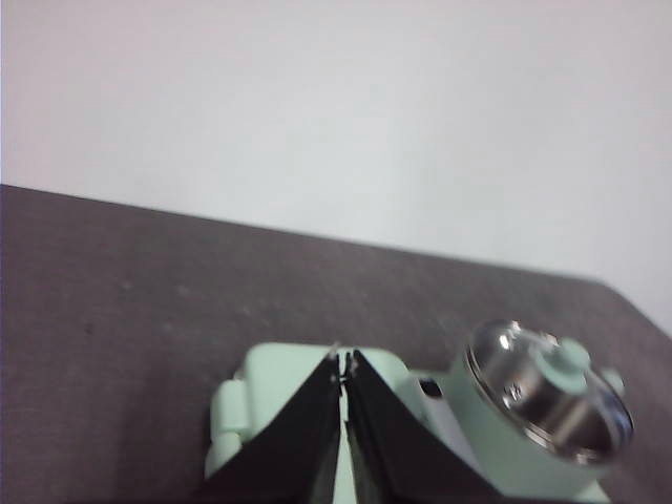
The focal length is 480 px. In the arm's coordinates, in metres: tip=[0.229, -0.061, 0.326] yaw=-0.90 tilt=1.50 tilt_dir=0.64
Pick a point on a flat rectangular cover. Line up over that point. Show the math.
Flat rectangular cover: pixel (284, 379)
Where the gripper would land: below the image
Error right in the image ≈ 0.008 m
Error up in the image ≈ 0.225 m
Image right, in the arm's axes = (cos(yaw), sin(yaw)) = (cos(-0.90), sin(-0.90)) = (0.622, -0.783)
Image up, in the arm's axes = (-sin(yaw), cos(yaw)) = (0.783, 0.622)
Move = error right × image right + error up × image up = 0.008 × (0.622, -0.783) + 0.225 × (0.783, 0.622) = (0.181, 0.134) m
Goal = tip + move = (0.229, -0.061) + (0.181, 0.134) = (0.410, 0.073) m
Distance to move = √(0.181² + 0.134²) = 0.225 m
Lined up before the move (within 0.02 m)? 0.225 ≥ 0.02, so no
